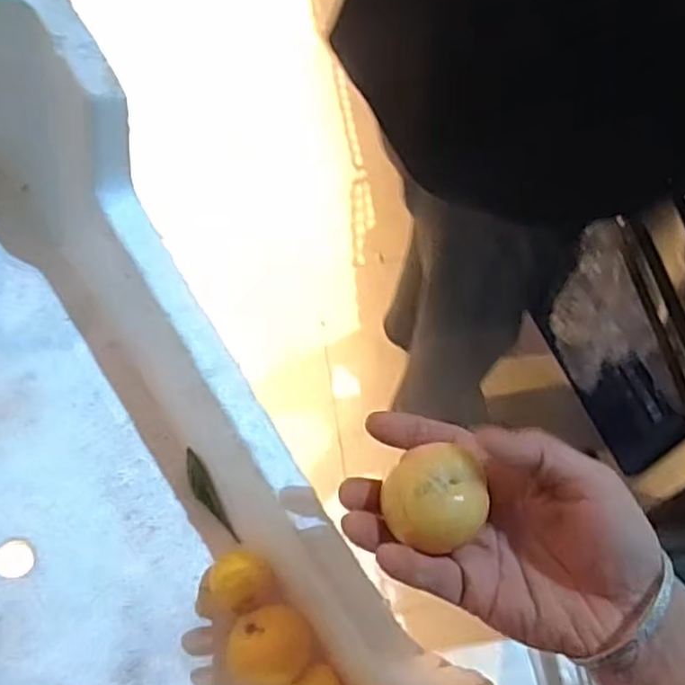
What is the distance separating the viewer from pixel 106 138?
375 mm

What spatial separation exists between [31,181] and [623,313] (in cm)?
100.7

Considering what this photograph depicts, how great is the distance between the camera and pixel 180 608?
422 millimetres

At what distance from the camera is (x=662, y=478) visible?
106.7cm

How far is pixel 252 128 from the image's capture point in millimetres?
1625

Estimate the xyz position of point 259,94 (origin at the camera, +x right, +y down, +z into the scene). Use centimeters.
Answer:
(-20.4, -61.0, 165.5)

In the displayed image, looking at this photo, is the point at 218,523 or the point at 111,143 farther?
the point at 218,523

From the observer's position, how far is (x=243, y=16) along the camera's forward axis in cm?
197.0

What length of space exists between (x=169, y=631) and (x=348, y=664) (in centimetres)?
11.2

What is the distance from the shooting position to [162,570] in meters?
0.426

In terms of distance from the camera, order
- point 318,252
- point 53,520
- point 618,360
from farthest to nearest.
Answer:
point 318,252 > point 618,360 > point 53,520

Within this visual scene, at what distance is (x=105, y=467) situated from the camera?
432 mm

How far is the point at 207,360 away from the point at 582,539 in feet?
0.734

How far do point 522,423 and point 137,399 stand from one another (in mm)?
1213

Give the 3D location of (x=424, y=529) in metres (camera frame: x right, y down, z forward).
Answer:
(0.036, 0.082, 0.295)

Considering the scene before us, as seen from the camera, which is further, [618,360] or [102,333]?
[618,360]

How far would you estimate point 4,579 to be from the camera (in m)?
0.389

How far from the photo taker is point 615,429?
139.3 cm

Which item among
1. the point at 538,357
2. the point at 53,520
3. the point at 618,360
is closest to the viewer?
the point at 53,520

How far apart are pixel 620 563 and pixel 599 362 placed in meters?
1.076

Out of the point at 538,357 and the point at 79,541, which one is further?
the point at 538,357

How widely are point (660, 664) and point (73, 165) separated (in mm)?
399

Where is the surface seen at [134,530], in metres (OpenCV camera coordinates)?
(-0.132, 0.119, 0.427)
